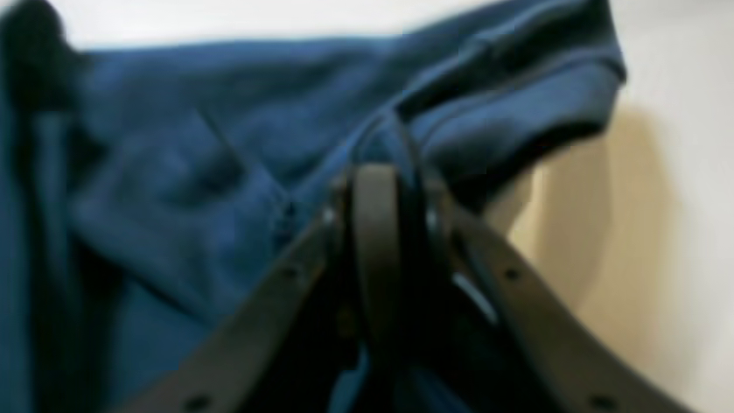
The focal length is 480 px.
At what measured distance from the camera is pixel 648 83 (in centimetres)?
22.7

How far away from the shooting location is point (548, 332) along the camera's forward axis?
65 mm

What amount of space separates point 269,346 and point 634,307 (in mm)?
182

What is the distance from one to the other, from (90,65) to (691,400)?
283 millimetres

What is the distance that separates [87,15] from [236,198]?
13.7 centimetres

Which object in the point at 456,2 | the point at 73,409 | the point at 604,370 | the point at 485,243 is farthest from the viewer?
the point at 456,2

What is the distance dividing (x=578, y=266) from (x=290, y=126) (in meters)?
0.135

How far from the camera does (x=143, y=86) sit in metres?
0.205

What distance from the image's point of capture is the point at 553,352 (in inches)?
2.41

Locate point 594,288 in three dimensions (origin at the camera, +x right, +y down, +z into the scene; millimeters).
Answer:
(98, 35, 198)

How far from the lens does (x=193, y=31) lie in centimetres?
24.5

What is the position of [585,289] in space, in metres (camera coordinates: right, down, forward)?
(0.094, 0.036, 0.198)

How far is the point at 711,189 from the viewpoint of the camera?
0.687 feet

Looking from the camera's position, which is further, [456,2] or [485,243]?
[456,2]

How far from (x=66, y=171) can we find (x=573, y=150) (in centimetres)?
21.5

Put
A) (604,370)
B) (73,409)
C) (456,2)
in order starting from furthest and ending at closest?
(456,2), (73,409), (604,370)

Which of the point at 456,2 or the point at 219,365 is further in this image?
the point at 456,2

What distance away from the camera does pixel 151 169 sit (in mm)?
197

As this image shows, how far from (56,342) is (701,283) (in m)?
0.259

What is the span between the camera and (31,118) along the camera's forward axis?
0.202m

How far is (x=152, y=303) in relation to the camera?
187mm

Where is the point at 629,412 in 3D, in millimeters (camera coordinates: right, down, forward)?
(30, 23, 51)

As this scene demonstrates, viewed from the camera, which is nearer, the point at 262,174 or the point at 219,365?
the point at 219,365
